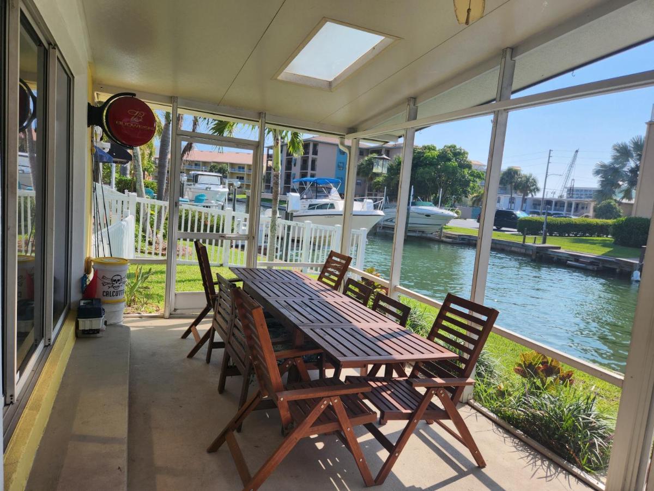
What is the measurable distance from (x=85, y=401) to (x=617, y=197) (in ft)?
12.1

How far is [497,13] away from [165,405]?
11.7 feet

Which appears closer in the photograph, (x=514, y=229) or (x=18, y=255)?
(x=18, y=255)

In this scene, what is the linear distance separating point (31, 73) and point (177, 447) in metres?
2.27

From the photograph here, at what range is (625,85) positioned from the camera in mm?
2539

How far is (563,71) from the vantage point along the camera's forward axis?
122 inches

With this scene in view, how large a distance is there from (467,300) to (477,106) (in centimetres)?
173

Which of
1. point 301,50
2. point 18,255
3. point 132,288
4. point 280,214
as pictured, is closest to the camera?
point 18,255

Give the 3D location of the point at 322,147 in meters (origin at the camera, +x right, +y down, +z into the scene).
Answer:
(-0.17, -3.57, 15.73)

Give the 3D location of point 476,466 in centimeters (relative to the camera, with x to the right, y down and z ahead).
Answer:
(97, 143, 279)

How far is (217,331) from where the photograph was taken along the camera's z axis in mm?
3686

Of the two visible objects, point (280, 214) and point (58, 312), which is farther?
point (280, 214)

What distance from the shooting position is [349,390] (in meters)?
2.31

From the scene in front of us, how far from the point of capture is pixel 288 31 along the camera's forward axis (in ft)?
10.7

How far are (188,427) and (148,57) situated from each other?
10.5ft

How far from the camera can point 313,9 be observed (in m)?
2.89

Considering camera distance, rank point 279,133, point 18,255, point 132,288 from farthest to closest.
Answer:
point 279,133
point 132,288
point 18,255

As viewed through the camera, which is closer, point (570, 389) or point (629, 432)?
point (629, 432)

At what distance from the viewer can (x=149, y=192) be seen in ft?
52.6

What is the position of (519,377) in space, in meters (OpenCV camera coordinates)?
(1.81, 1.24, 4.05)

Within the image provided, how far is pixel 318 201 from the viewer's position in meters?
13.0

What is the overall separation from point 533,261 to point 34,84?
3.82 metres

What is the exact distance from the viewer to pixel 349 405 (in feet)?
8.46
